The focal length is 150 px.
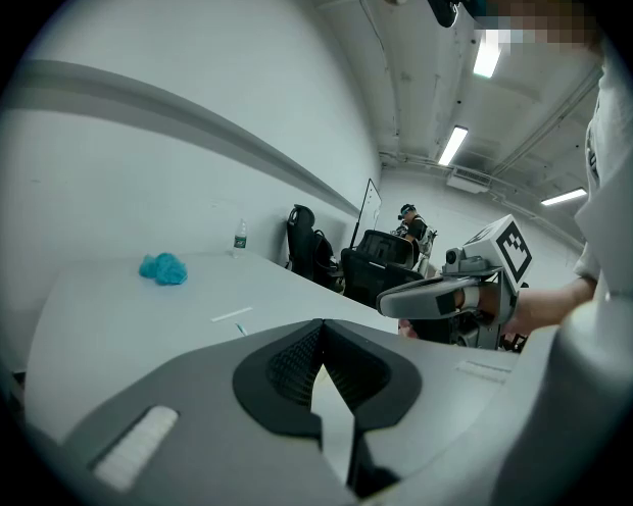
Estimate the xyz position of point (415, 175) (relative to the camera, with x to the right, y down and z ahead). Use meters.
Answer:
(2.759, -2.157, 3.573)

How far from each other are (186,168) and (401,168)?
4.817 m

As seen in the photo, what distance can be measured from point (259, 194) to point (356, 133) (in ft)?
6.289

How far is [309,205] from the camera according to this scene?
1.807 metres

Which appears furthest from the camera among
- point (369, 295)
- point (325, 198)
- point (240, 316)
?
point (325, 198)

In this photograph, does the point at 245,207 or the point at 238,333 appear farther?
the point at 245,207

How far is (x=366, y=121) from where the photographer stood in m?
2.097

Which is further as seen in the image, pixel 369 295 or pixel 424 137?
pixel 424 137

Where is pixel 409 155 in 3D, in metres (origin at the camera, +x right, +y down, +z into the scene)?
(2.180, -2.280, 2.877)

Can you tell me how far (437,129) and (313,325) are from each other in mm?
3708

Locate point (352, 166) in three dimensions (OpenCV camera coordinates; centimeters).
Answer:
(56.3, -135.2, 217.1)

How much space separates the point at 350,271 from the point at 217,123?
1242 mm

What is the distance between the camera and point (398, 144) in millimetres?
2561

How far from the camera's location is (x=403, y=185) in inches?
147.21

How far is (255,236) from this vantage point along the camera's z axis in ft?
4.079

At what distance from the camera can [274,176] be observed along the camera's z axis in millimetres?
1205

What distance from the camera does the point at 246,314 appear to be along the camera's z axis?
42.5 cm

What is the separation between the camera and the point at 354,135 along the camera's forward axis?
189.7cm

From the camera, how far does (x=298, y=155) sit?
3.796ft

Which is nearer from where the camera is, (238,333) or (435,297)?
(435,297)

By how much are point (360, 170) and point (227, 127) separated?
2.396 meters

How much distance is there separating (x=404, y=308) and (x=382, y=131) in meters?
3.624

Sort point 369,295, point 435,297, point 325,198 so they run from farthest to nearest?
point 325,198 > point 369,295 > point 435,297
